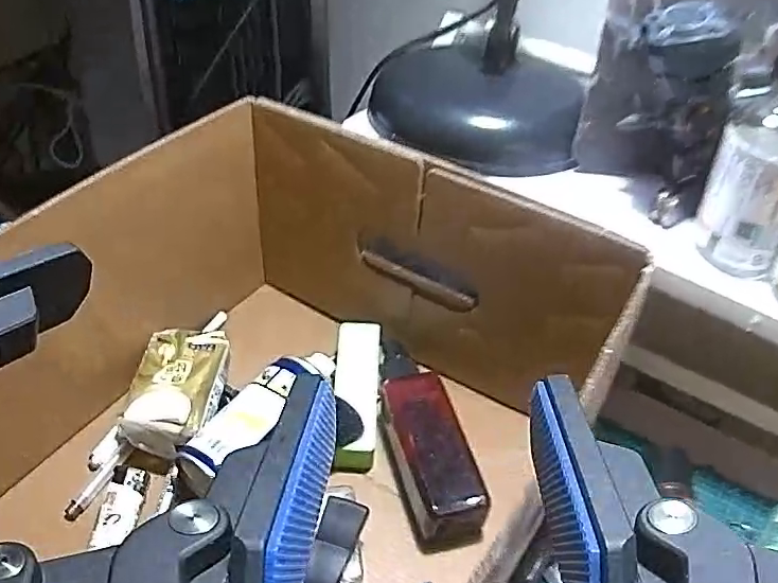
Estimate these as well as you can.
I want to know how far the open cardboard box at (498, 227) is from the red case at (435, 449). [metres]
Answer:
~0.125 m
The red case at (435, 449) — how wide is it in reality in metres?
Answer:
~0.042 m
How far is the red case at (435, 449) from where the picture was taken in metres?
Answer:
~0.340 m
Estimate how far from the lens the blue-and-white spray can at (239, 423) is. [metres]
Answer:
~0.331 m
